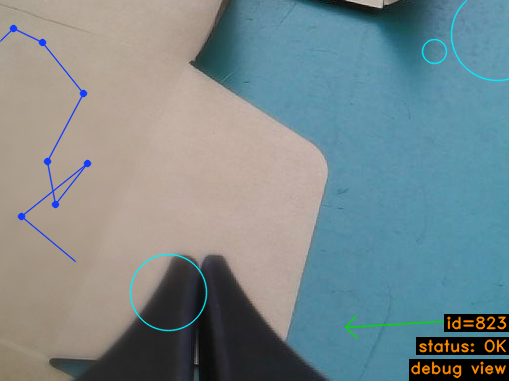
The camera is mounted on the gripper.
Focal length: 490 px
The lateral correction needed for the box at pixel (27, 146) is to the left.
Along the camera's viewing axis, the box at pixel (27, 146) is 0.277 m out.
